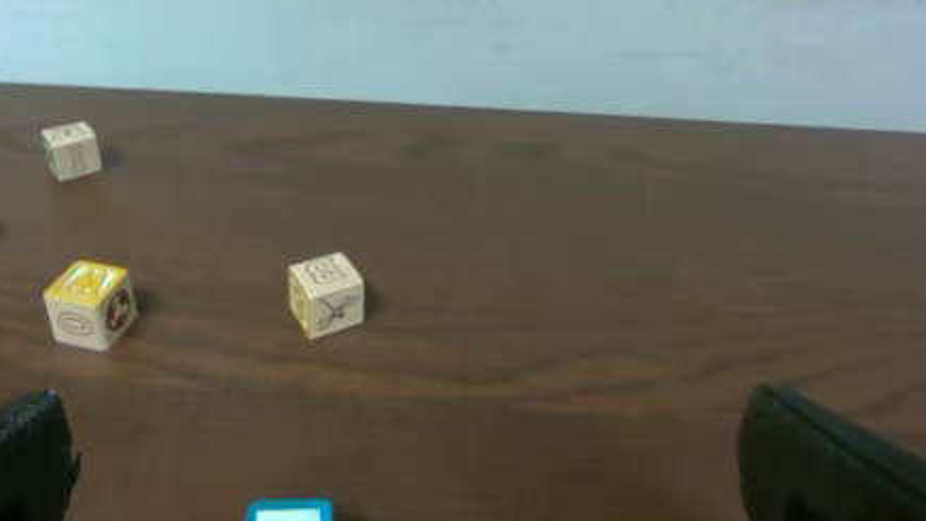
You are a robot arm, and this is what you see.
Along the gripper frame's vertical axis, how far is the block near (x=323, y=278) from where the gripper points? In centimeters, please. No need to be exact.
down: 12 centimeters
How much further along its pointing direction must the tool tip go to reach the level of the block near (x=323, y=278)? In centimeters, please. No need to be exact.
23 centimeters
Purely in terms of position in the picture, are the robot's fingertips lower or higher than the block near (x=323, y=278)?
lower
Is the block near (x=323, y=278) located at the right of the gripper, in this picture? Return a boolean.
false
